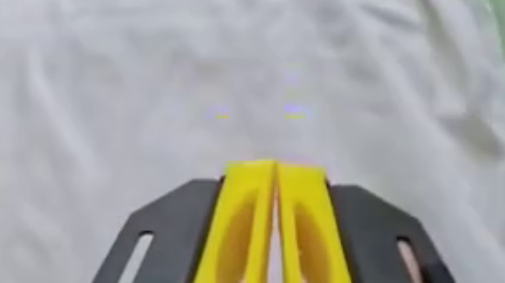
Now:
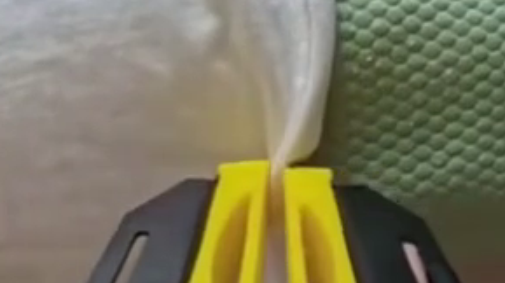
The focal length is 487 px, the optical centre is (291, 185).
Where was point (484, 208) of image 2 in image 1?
out of view
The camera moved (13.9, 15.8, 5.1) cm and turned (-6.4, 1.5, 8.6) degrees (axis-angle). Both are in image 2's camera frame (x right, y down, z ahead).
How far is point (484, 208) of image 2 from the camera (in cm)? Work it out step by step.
Match in image 1: out of view, so can't triangulate
Depth ≈ 21.5 cm
